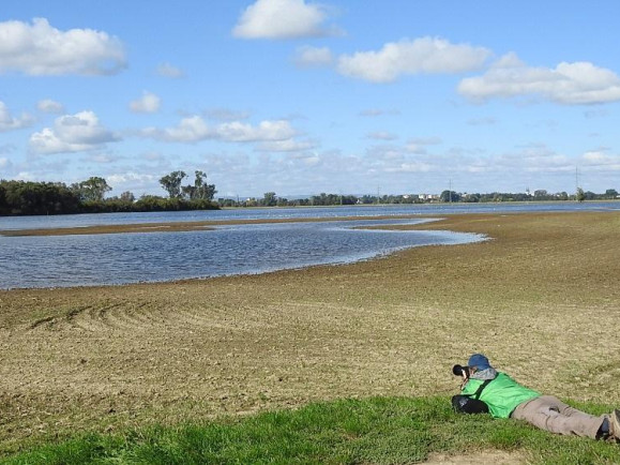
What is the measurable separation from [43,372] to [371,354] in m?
4.82

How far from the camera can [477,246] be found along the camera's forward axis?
36.0 meters

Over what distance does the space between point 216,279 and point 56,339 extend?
11975 millimetres

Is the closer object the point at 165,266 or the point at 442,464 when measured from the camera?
the point at 442,464

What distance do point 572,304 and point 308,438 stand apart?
36.5ft

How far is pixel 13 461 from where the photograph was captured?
6059 millimetres

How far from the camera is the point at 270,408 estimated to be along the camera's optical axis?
8.00 m

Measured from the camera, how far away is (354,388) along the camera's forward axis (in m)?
8.95

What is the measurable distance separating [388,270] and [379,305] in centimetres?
939

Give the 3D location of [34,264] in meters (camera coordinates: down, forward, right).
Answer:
(1.46, 33.05, -12.74)

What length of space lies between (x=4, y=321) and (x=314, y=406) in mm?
10086

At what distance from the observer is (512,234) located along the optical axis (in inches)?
1794

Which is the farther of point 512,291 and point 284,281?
point 284,281

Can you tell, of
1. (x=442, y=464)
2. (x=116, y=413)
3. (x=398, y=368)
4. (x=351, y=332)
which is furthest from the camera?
(x=351, y=332)

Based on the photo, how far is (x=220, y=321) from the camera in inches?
572

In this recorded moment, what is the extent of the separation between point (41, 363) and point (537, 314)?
9.37m

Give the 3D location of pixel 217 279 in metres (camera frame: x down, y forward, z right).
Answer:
(1.61, 24.93, -3.18)

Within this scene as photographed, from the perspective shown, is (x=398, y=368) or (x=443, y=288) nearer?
(x=398, y=368)

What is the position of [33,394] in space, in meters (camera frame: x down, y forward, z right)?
(2.03, 8.92, -3.45)

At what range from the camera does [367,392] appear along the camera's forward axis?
8.71 meters

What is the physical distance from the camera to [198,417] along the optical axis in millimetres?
7750

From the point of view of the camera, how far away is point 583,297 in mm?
17108

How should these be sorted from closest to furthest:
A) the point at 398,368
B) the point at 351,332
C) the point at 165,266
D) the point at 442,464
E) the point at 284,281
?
the point at 442,464, the point at 398,368, the point at 351,332, the point at 284,281, the point at 165,266
